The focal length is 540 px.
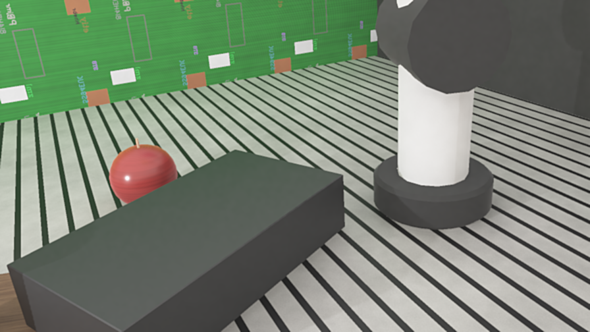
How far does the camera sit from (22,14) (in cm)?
85.4

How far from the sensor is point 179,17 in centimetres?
96.0

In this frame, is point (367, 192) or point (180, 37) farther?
point (180, 37)

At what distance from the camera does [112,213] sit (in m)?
0.445

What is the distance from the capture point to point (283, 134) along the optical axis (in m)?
0.754

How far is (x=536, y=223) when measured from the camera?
1.627 ft

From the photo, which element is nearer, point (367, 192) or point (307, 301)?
point (307, 301)

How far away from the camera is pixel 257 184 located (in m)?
0.479

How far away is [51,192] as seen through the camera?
628 millimetres

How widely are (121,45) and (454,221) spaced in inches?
26.84

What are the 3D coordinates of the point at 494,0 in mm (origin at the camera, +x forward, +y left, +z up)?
(425, -158, 131)

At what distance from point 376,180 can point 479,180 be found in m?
0.096

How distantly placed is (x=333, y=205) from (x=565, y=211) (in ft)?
0.742

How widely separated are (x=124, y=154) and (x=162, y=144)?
196 mm

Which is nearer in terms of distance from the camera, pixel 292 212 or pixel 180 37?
pixel 292 212

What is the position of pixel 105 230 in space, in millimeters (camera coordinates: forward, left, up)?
(420, 148, -51)

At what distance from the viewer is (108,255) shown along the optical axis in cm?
38.7
